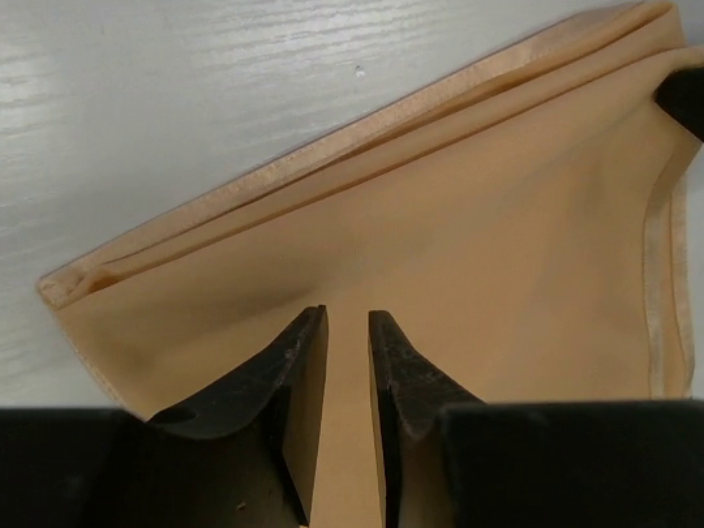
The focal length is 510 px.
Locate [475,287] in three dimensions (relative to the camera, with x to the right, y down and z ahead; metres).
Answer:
(0.049, 0.009, 0.202)

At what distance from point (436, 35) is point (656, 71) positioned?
0.09 meters

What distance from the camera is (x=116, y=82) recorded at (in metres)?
0.14

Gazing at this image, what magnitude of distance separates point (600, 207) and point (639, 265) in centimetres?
5.0

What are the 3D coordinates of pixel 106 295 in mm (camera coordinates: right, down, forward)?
(-70, 9, 146)

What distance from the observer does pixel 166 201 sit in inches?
5.91

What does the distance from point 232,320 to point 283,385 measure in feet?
0.27

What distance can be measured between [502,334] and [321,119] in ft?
0.39

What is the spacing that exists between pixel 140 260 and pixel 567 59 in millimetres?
162

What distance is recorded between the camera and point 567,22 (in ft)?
0.60

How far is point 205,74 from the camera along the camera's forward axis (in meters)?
0.14

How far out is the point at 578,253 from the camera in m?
0.22

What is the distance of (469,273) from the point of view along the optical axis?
0.653ft

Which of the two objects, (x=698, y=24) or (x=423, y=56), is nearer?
(x=423, y=56)

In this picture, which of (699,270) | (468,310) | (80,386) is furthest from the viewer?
(699,270)

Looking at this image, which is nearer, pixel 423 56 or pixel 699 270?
pixel 423 56

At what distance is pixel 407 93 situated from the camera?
0.554 feet

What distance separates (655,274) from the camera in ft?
0.83

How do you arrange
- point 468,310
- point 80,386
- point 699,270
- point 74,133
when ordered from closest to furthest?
point 74,133 < point 80,386 < point 468,310 < point 699,270

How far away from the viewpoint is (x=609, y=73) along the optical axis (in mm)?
188

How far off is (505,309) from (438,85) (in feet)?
0.32

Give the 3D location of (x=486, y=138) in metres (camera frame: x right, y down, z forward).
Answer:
(0.047, -0.044, 0.177)

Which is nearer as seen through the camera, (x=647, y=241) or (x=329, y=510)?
(x=329, y=510)
